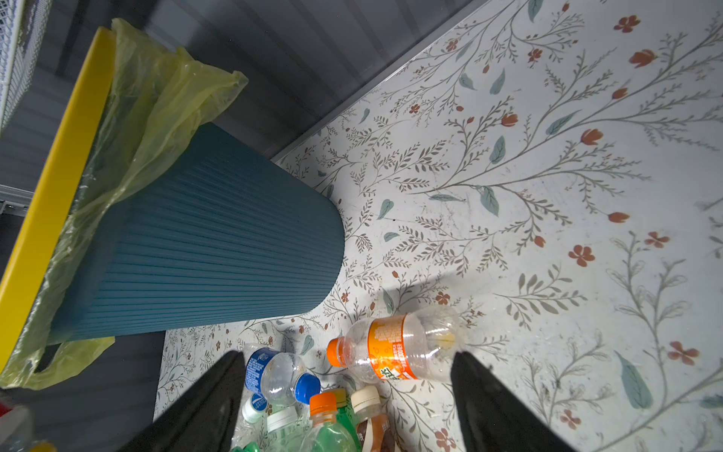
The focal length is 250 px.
Question: Reading across the image the way English is read, which one comes later, the blue-labelled bottle at [274, 376] or the orange-labelled bottle at [391, 348]?
Answer: the orange-labelled bottle

Question: In a mirror-image copy of the picture, is the blue-labelled bottle at [274, 376] farther left than the orange-labelled bottle at [391, 348]?
Answer: no

